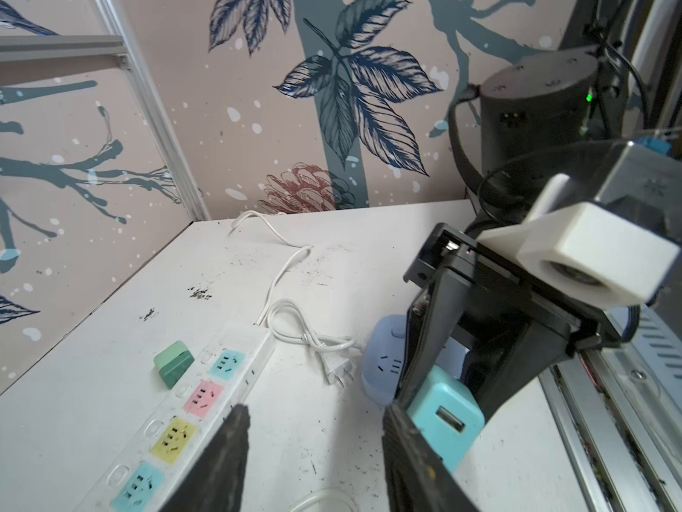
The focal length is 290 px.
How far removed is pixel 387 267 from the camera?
483 millimetres

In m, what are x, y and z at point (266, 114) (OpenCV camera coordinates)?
(-0.172, -0.300, 0.634)

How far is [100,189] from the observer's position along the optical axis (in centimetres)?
57.6

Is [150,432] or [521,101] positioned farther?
[150,432]

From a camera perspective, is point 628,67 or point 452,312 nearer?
point 452,312

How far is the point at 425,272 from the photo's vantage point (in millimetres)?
203

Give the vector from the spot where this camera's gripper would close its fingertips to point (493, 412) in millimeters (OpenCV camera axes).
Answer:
(87, 26, 63)

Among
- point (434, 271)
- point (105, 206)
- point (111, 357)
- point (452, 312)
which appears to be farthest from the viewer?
point (105, 206)

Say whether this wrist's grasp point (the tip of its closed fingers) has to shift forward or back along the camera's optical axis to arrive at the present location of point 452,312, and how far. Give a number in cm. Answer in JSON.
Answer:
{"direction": "forward", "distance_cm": 7.4}

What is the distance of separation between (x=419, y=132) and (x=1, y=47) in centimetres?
72.9

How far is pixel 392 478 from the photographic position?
0.087m

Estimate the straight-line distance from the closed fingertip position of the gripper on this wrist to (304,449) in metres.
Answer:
0.225

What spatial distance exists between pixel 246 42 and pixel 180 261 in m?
0.450

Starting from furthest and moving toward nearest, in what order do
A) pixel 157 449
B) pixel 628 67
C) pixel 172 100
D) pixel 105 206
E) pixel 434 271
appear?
pixel 172 100
pixel 105 206
pixel 157 449
pixel 628 67
pixel 434 271

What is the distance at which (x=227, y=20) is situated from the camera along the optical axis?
0.539m

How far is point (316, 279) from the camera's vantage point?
1.599 feet

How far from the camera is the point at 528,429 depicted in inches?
10.74

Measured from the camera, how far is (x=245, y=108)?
634mm

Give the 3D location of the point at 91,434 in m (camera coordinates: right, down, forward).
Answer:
(-0.299, 0.199, 0.320)

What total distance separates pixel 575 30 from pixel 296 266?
0.436m

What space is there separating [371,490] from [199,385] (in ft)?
0.671

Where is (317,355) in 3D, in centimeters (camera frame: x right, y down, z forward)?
(-3.2, 11.7, 36.4)

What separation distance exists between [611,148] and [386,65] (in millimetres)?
532

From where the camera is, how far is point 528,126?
0.180 m

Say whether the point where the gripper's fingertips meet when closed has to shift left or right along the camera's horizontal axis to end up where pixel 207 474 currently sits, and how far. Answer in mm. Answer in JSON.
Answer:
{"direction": "left", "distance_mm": 20}

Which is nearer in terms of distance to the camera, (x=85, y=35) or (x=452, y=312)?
(x=452, y=312)

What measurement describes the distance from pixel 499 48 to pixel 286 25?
0.381 meters
